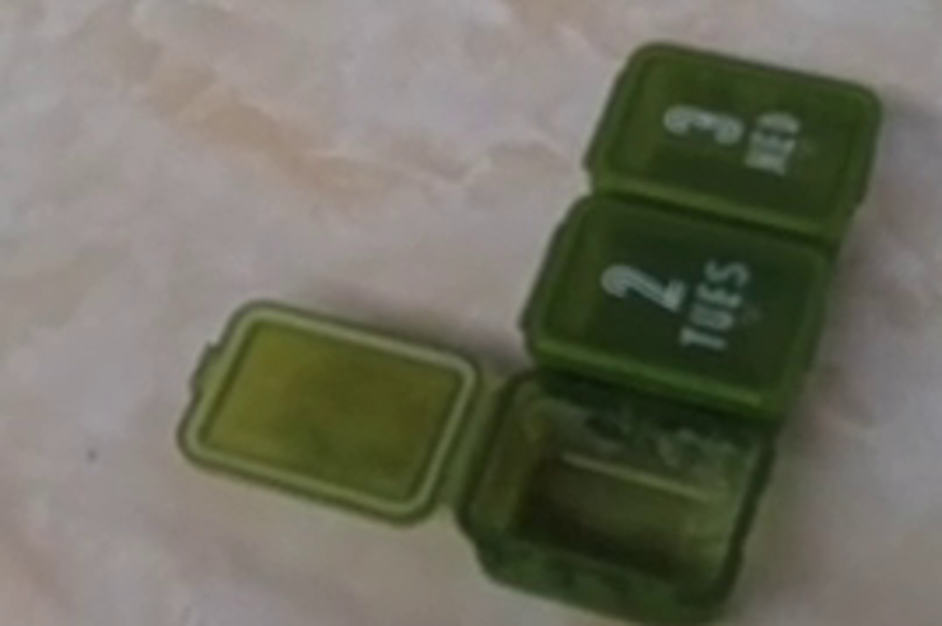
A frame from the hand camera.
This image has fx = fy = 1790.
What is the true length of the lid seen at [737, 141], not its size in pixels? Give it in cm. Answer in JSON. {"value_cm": 4.1}
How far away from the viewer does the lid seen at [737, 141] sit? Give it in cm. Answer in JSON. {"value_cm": 26.1}
